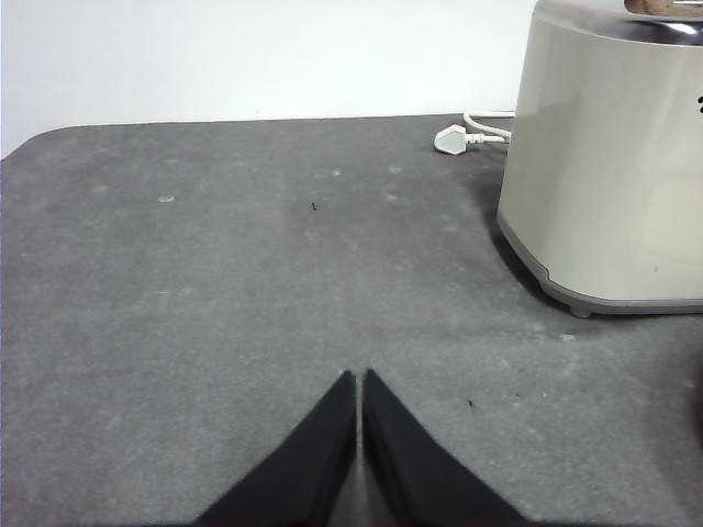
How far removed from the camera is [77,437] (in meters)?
0.254

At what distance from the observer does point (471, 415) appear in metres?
0.268

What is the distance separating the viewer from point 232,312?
13.46 inches

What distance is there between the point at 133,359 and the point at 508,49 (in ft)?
2.126

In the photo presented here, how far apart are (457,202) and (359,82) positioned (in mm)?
307

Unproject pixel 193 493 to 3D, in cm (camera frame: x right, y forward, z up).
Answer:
(-7.6, 22.9, -10.5)

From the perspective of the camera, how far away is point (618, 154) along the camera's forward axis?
271 millimetres

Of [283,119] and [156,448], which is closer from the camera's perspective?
[156,448]

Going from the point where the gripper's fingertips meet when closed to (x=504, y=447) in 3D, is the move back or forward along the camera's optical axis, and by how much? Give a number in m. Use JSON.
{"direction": "forward", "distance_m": 0.128}

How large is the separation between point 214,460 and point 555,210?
0.803ft

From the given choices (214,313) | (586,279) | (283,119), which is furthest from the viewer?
(283,119)

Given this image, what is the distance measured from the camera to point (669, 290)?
31.1cm

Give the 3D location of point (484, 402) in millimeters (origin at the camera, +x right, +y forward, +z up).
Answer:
(69, 275, -76)

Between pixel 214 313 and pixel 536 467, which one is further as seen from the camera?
pixel 214 313

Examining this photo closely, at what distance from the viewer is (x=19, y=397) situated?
0.906ft

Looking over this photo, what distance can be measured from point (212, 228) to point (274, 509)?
0.396m

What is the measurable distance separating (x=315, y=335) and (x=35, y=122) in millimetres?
585

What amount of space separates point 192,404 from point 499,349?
18.3 centimetres

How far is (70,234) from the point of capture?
0.432 m

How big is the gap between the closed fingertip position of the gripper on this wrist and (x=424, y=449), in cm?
3.9

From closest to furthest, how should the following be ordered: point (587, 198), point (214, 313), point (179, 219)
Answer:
point (587, 198)
point (214, 313)
point (179, 219)

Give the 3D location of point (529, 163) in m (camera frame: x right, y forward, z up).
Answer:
(0.117, 0.344, 0.070)

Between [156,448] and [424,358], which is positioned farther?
[424,358]

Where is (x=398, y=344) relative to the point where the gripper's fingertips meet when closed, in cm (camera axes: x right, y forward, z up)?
(2.3, 19.2, -2.1)

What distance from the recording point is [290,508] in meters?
0.069

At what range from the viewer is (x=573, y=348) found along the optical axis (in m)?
0.312

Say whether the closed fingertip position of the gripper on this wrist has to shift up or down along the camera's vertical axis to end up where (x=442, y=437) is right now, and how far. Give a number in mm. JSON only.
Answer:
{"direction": "down", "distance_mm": 59}
